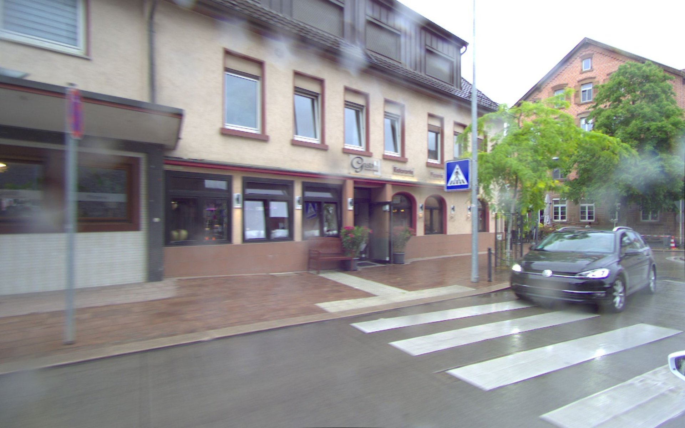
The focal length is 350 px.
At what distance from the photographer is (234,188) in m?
8.85

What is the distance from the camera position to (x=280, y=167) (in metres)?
9.52

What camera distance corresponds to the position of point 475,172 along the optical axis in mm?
11205

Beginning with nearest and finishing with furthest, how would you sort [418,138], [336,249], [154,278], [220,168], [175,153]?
[154,278]
[175,153]
[220,168]
[336,249]
[418,138]

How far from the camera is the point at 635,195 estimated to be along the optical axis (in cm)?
2481

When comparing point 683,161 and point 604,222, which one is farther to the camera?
point 604,222

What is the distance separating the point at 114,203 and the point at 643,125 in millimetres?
31915

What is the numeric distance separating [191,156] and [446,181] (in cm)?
651

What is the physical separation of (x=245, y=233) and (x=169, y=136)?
9.81ft

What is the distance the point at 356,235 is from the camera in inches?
421

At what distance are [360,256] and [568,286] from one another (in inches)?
294

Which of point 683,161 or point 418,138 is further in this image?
point 683,161

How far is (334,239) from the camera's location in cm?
1068

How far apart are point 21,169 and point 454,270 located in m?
16.3

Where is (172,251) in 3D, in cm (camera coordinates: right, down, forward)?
(-385, 75, 785)

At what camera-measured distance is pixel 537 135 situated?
10349 mm

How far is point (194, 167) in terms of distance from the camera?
8265 millimetres

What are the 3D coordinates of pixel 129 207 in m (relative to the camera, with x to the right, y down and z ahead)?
(-4.36, -0.18, 7.11)

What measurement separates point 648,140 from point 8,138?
1217 inches

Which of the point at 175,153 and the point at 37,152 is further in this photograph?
the point at 175,153

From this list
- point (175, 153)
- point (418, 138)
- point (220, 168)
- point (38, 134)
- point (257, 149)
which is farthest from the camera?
point (418, 138)

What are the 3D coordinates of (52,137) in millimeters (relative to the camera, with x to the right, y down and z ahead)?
(-5181, -1343, 6224)

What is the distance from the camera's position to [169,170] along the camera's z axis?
7.90 m
